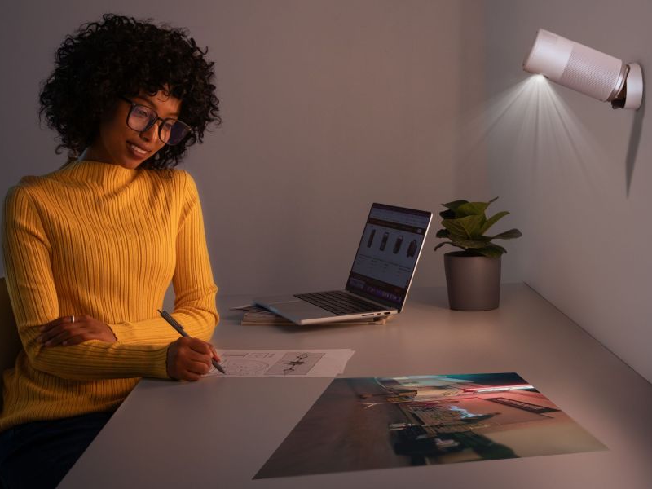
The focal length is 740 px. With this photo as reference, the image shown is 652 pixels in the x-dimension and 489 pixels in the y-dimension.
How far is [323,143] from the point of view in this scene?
8.64 feet

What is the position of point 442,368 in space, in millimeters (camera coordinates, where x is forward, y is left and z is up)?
(1319, -209, -223)

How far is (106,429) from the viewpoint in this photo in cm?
108

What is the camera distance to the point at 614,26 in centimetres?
144

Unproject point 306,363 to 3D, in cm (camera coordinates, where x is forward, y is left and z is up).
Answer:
(138, 4, -22)

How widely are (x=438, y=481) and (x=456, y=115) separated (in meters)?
1.93

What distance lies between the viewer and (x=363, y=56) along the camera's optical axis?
8.53ft

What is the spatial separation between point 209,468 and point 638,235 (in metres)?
0.89

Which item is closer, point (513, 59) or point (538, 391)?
point (538, 391)

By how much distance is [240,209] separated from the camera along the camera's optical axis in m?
2.66

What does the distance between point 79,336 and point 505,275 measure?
4.52ft

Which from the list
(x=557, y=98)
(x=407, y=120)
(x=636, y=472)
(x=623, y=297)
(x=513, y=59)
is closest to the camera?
(x=636, y=472)

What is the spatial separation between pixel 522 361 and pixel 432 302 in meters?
0.61

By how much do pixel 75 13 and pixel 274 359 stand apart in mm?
1715

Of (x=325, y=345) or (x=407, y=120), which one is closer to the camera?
(x=325, y=345)

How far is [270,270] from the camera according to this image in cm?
270

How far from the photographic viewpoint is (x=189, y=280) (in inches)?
65.3

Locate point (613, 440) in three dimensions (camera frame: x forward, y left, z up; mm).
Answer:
(999, -391, -267)

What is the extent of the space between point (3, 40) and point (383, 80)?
1.32m

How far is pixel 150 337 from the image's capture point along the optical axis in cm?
149

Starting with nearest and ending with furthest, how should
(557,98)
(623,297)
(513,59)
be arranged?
(623,297)
(557,98)
(513,59)

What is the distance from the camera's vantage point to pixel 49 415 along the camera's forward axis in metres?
1.36

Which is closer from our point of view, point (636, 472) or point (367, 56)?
point (636, 472)
